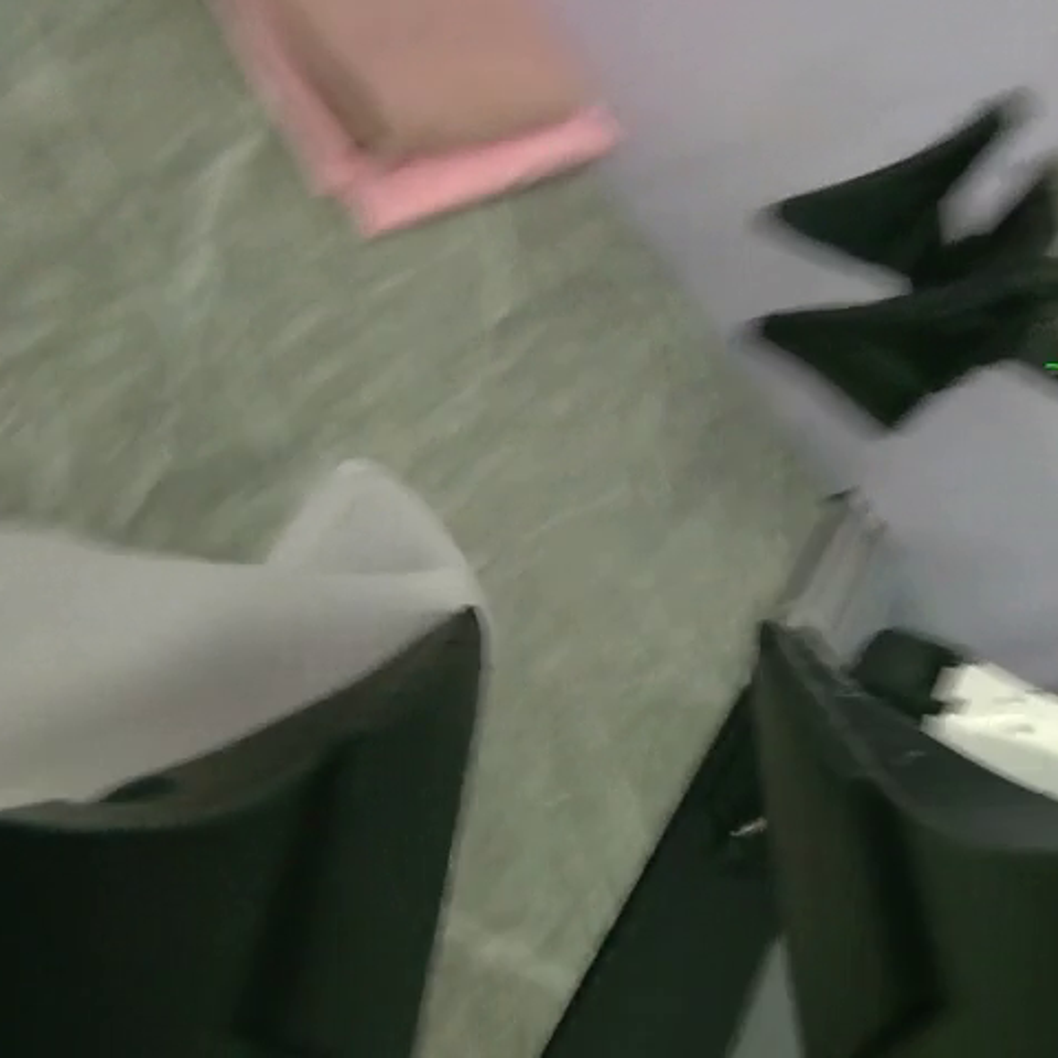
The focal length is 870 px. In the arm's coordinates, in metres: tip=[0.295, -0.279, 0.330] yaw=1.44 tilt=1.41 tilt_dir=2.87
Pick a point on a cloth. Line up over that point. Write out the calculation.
Cloth: at (109, 666)
Going straight down, the gripper lands at: (148, 830)
Gap right in the picture: about -0.033 m
Gap up in the picture: about 0.065 m
Picture right, in the arm's axes = (cos(yaw), sin(yaw)) = (cos(1.44), sin(1.44)) = (0.130, 0.991)
Picture up, in the arm's axes = (-sin(yaw), cos(yaw)) = (-0.991, 0.130)
Move = gap right * picture right + gap up * picture up = -0.033 * (0.130, 0.991) + 0.065 * (-0.991, 0.130) = (-0.069, -0.024) m
New position = tip + move = (0.295, -0.279) + (-0.069, -0.024) = (0.226, -0.303) m
Distance to move = sqrt((-0.069)^2 + (-0.024)^2) = 0.073 m
Lined up before the move (within 0.02 m)? 0.073 >= 0.02, so no
